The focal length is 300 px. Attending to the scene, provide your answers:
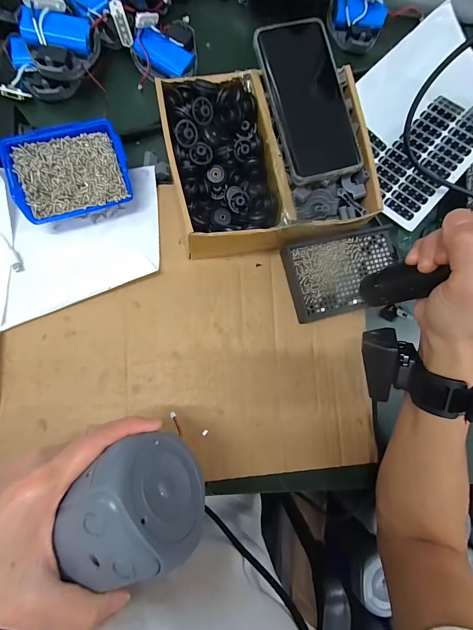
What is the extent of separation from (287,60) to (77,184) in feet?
1.069

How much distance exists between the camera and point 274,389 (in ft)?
1.109

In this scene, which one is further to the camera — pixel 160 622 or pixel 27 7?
pixel 27 7

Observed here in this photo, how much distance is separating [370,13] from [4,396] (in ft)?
2.072

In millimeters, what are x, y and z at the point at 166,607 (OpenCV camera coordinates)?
(-46, 193, 199)

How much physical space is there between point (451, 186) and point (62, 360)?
0.496m

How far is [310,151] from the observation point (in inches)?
17.77

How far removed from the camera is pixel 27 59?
1.084 ft

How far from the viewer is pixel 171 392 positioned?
32.0 cm

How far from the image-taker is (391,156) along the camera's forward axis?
395 millimetres

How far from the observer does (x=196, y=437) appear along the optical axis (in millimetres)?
313

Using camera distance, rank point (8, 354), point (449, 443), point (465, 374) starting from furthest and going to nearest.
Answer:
point (8, 354), point (449, 443), point (465, 374)

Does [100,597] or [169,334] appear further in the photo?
[169,334]

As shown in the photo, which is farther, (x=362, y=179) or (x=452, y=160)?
(x=452, y=160)

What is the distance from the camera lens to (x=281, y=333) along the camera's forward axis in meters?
0.347

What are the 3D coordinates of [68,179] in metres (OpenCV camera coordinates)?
(-0.169, -0.136, 0.302)

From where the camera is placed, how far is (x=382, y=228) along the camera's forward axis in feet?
1.186

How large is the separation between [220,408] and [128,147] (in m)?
0.316

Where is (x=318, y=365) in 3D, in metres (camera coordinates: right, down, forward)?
(0.094, 0.058, 0.346)

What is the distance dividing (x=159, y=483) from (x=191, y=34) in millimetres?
478

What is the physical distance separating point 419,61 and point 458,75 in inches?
2.73

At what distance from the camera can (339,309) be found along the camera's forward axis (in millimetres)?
346

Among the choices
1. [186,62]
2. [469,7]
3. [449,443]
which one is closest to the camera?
[449,443]
